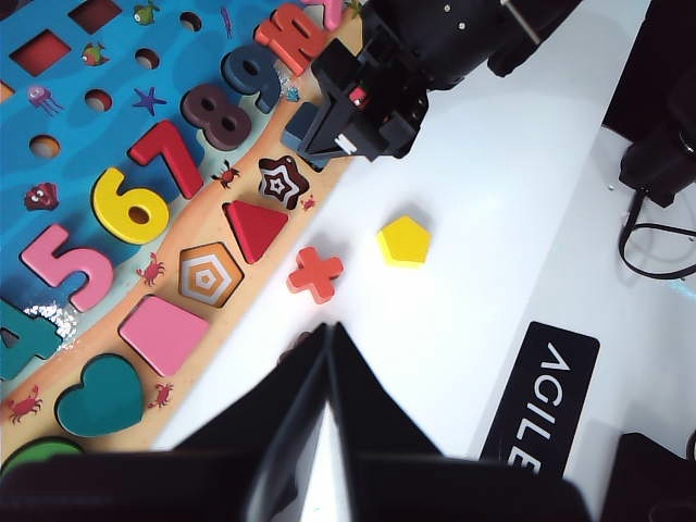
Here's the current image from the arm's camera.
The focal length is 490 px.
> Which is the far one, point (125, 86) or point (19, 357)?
I think point (125, 86).
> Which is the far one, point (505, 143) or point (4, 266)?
I think point (505, 143).
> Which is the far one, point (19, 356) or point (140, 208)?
I think point (140, 208).
